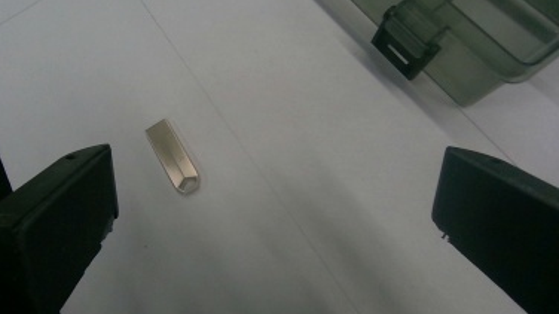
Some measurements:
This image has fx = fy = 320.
The object referred to as the small metal strip @ <168, 148> is roughly 3.9 centimeters long.
The real width of the small metal strip @ <168, 148> is roughly 1.2 centimeters.
Measured from the camera, the small metal strip @ <168, 148> is 15.6 centimeters away.
